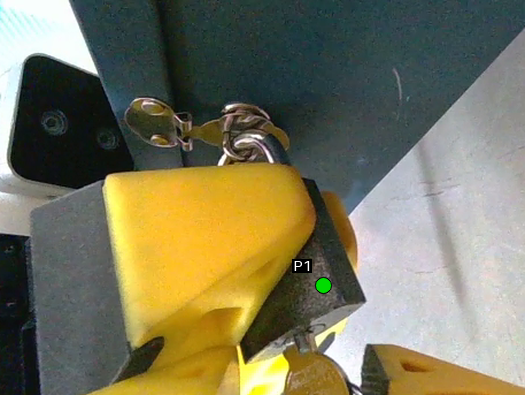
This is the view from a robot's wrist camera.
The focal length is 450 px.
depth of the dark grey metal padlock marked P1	8.1cm.
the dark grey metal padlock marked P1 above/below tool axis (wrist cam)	Up by 2.3cm.
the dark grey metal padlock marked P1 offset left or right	Right by 0.4cm.
